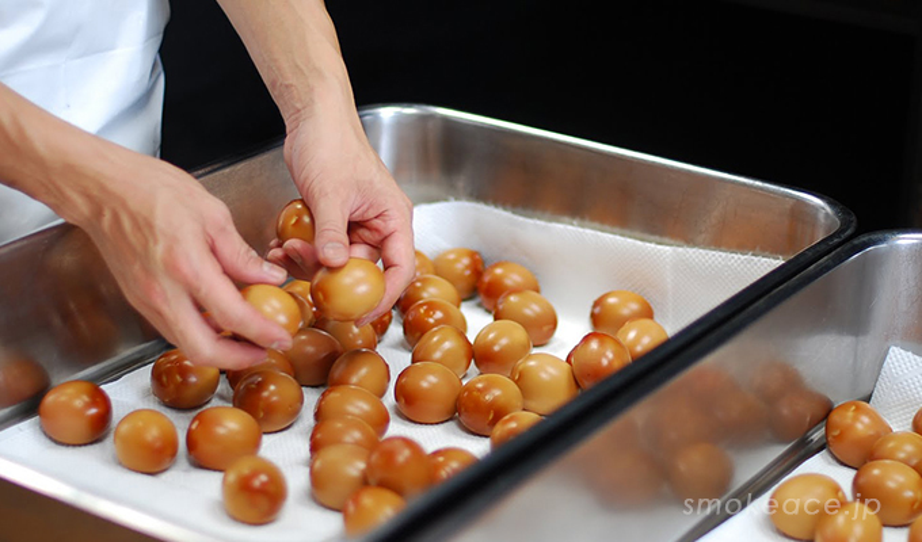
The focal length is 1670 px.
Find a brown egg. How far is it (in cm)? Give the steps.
Pixel: (223, 436)
Edge pixels: (186, 445), (259, 428)
Size in the image = sqrt((259 - 186)^2 + (445 - 428)^2) = 75 px
Real size: about 5.1 cm
Distance = focal length * real size / size in the image = 1670 * 5.1 / 75 = 113.6 cm
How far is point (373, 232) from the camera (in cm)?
123.9
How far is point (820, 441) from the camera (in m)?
1.196
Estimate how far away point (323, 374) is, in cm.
126.4
